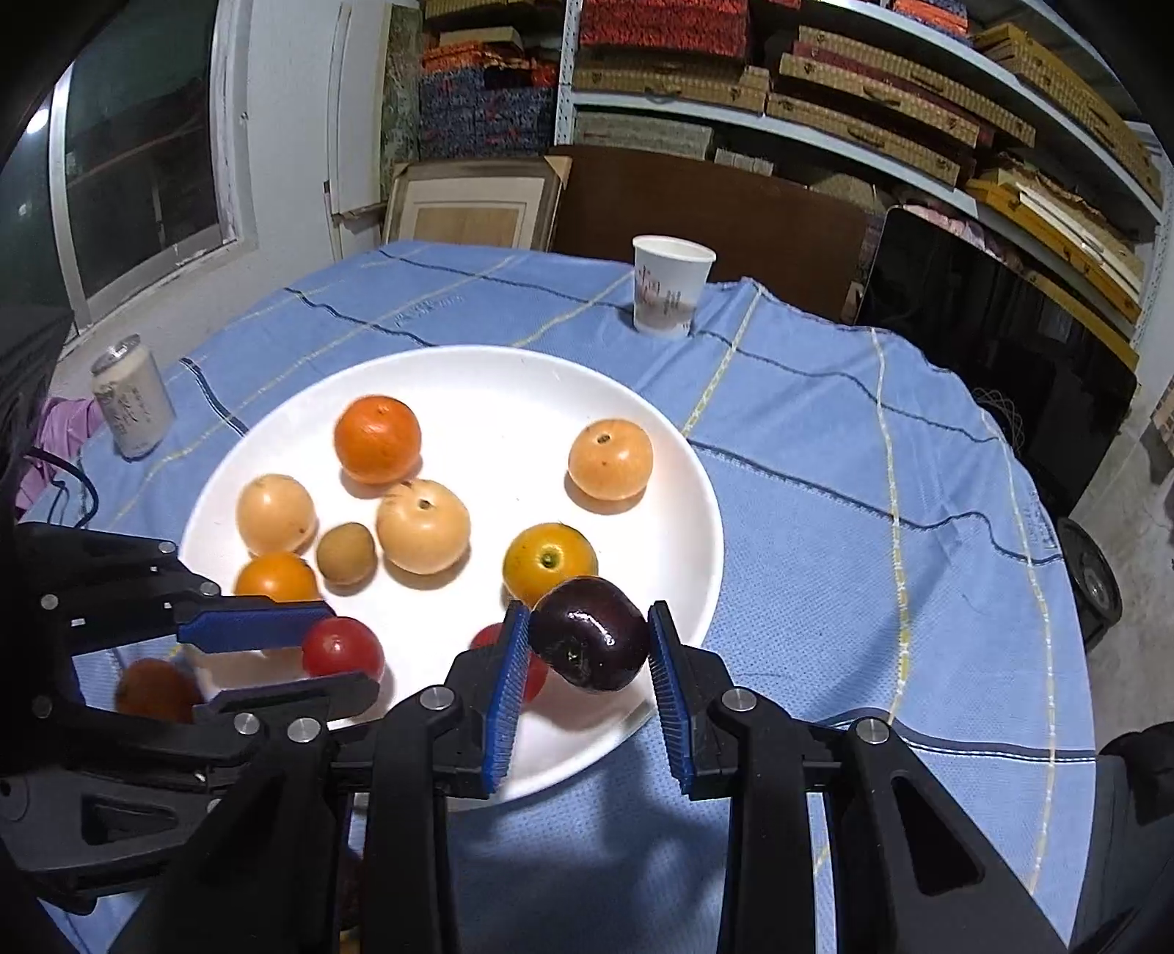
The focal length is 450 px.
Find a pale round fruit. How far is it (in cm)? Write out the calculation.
Position in the image: (422, 521)
Edges: (416, 574), (430, 481)
Span in the image = √((430 - 416)² + (574 - 481)²) = 94 px
True span ≈ 3.9 cm
Depth = focal length × true span / span in the image = 450 × 3.9 / 94 = 18.7 cm
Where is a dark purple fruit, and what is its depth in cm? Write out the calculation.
Position in the image: (588, 630)
Edges: (547, 593), (635, 674)
Span in the image = √((635 - 547)² + (674 - 593)²) = 120 px
True span ≈ 3.2 cm
Depth = focal length × true span / span in the image = 450 × 3.2 / 120 = 12.0 cm
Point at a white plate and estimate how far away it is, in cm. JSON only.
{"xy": [503, 415], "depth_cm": 26.6}
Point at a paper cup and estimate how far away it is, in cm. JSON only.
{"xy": [670, 266], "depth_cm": 33.3}
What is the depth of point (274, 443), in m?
0.21
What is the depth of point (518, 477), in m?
0.24
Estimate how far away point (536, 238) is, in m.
1.13
